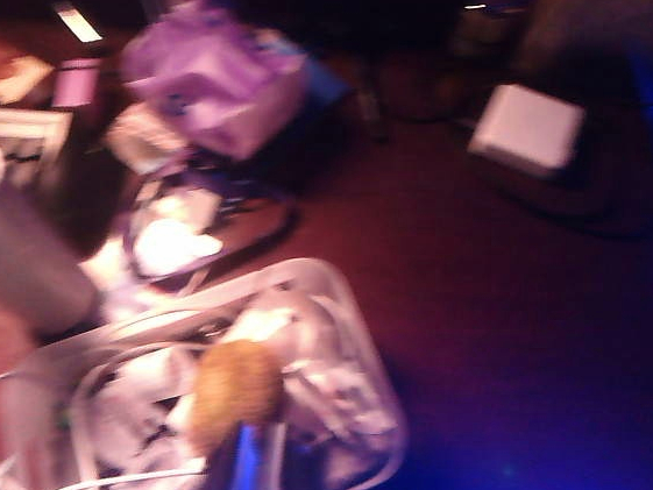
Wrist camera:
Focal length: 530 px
[INFO] required lateral move for the box at x=369, y=398: right
[INFO] required lateral move for the kiwi at x=235, y=385: left
[INFO] approach-axis distance from the jaw tips to the kiwi at x=235, y=385: 14.8 centimeters
[INFO] TCP to the box at x=369, y=398 along tool axis: 16.2 centimeters
